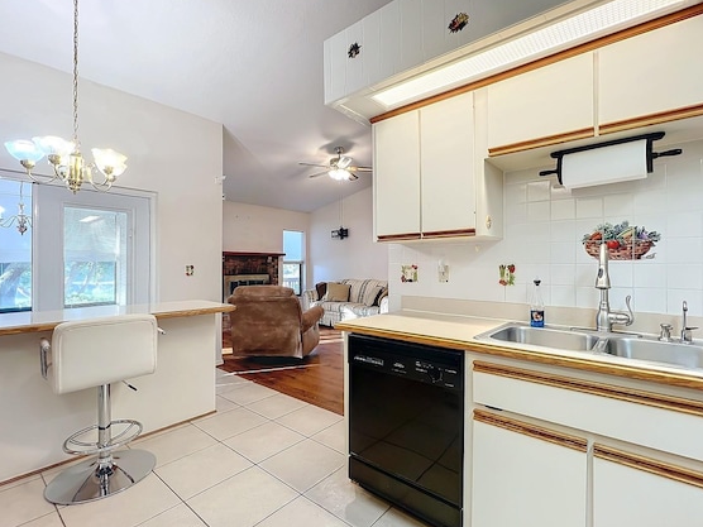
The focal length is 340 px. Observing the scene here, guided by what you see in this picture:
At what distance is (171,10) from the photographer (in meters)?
2.55

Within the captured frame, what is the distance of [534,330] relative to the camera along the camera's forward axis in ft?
5.58

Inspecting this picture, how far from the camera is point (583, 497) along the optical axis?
114 cm

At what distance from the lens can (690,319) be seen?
1.44 m

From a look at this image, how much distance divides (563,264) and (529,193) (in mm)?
438

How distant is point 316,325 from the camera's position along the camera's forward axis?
15.5 feet

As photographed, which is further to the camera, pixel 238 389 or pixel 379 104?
pixel 238 389

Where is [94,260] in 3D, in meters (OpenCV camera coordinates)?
(-2.55, -0.02, 3.50)

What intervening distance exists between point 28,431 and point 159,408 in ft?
2.37

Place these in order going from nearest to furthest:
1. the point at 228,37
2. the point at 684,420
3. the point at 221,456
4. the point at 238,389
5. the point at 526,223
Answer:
the point at 684,420 → the point at 526,223 → the point at 221,456 → the point at 228,37 → the point at 238,389

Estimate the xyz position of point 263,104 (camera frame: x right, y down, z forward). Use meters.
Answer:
(-0.97, -1.78, 3.85)

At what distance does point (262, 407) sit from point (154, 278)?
72.8 inches

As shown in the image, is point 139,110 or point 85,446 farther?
point 139,110

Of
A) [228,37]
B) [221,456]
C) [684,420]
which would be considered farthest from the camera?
[228,37]

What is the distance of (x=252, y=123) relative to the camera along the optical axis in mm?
4240

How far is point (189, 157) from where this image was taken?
3.96 metres

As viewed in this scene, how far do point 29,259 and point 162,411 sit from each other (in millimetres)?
1928

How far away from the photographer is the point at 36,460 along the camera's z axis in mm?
2137

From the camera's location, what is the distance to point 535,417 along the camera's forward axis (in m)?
1.25

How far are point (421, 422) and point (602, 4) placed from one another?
1.79 m

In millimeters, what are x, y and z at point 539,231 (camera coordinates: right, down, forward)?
(1048, -176, 1856)

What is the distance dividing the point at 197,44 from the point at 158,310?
2.21 metres

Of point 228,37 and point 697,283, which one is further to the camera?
point 228,37
